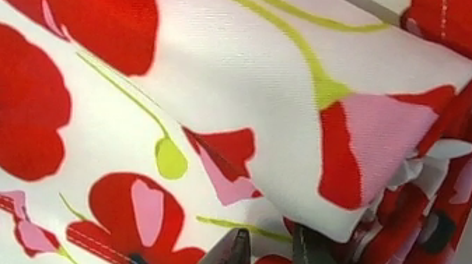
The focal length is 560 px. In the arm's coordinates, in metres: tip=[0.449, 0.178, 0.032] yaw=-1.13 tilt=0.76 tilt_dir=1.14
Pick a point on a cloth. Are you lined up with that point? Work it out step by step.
Cloth: at (196, 34)
Where the gripper would land, going straight down: (271, 238)
Gap right in the image: about 0.005 m (measured parallel to the ground, though from here the point appears left of the landing spot)
Gap up in the image: about 0.056 m
Image right, in the arm's axes = (cos(yaw), sin(yaw)) = (cos(-1.13), sin(-1.13)) = (0.427, -0.904)
Image up, in the arm's axes = (-sin(yaw), cos(yaw)) = (0.904, 0.427)
Move = gap right * image right + gap up * image up = 0.005 * (0.427, -0.904) + 0.056 * (0.904, 0.427) = (0.053, 0.019) m
Goal = tip + move = (0.449, 0.178) + (0.053, 0.019) = (0.502, 0.197) m
Length of the move = sqrt(0.053^2 + 0.019^2) = 0.056 m
Lined up (within 0.02 m)? 0.056 >= 0.02, so no
